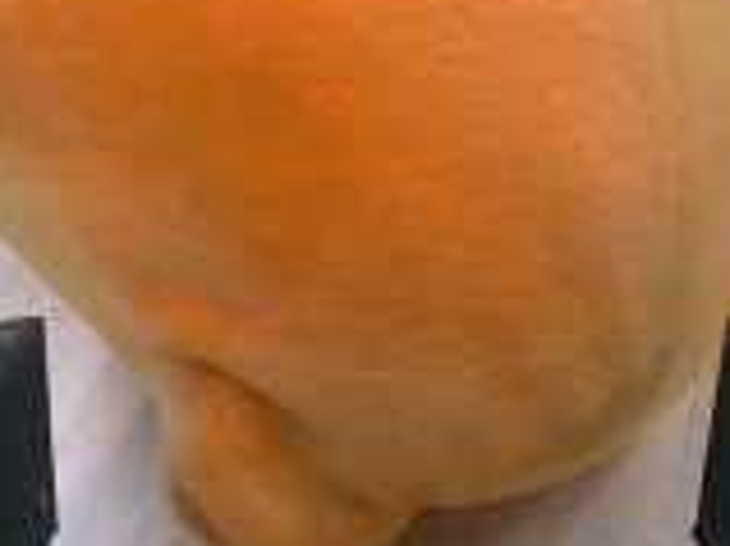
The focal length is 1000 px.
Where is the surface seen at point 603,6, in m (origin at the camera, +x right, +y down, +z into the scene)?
(0.021, -0.023, 0.091)

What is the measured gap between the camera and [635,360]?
101mm

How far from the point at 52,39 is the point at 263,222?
1.04 inches

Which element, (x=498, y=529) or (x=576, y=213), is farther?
(x=498, y=529)

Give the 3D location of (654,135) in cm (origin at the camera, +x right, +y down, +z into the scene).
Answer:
(2.6, -1.2, 9.4)

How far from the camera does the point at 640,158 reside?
9.4 centimetres

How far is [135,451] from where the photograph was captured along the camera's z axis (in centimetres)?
15.6

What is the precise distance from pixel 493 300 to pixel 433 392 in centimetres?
1.1

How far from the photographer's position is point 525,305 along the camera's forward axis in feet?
0.32

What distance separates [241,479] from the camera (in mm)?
88

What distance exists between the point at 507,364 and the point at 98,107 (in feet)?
0.15

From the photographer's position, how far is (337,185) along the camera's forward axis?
0.305 feet

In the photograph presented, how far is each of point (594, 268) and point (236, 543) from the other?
43 millimetres

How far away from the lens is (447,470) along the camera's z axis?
0.10 metres

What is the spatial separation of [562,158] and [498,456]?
0.107 ft

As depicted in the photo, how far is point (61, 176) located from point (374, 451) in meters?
0.04

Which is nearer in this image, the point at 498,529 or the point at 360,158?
the point at 360,158

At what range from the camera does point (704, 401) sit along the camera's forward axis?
15.4 cm

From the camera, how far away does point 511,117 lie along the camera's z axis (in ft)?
0.30

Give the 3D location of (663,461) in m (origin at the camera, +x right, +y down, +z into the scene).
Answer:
(0.044, 0.028, 0.150)

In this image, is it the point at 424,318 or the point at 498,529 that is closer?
the point at 424,318
